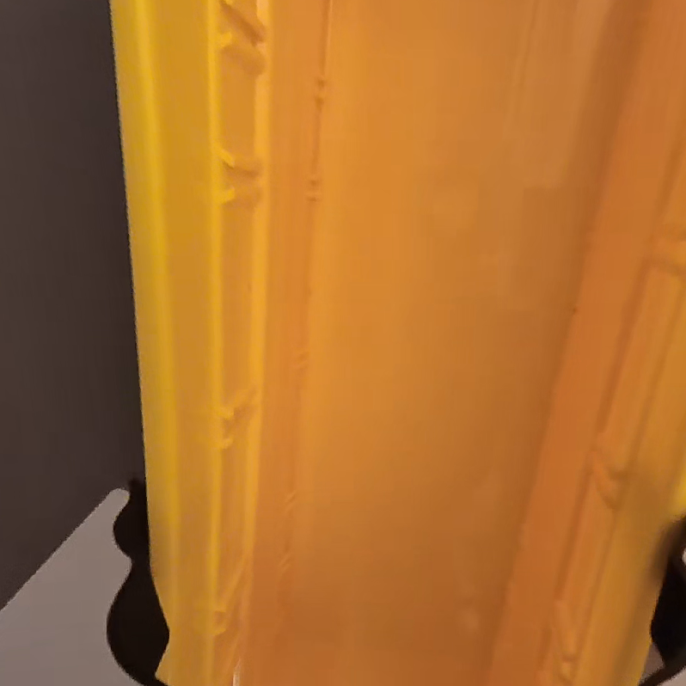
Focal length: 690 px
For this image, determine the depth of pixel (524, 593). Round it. 21 cm
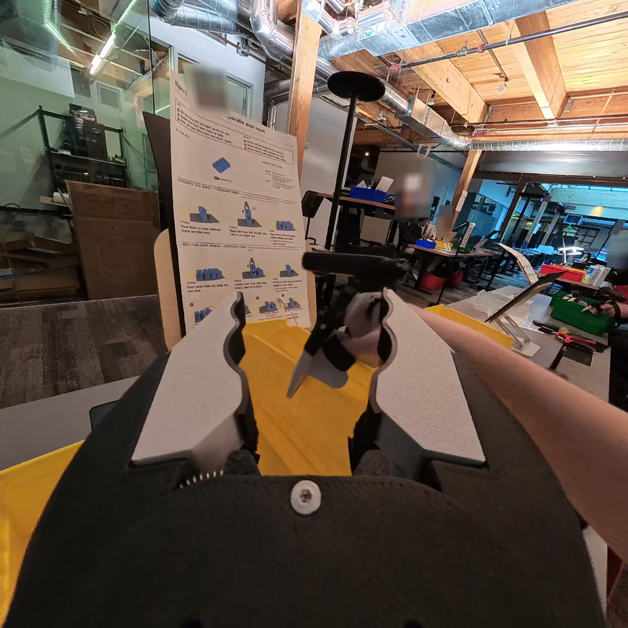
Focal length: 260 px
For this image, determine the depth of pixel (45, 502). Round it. 31 cm
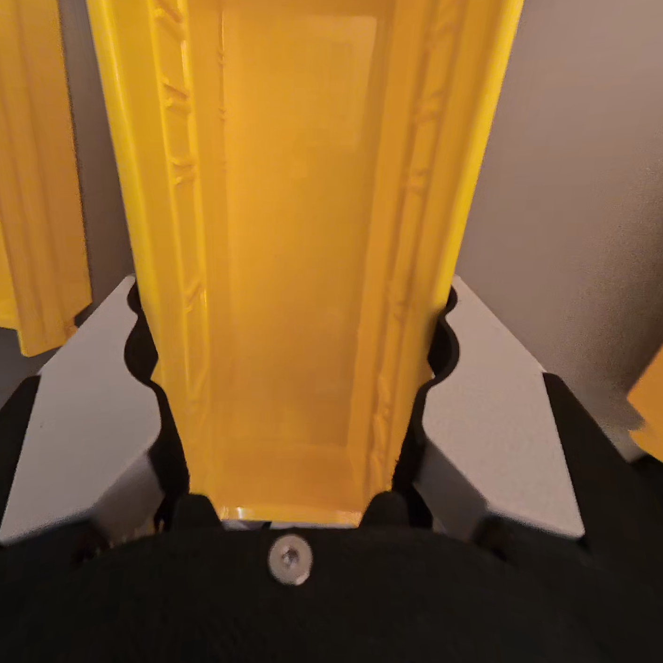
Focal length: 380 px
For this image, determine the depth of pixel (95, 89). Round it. 28 cm
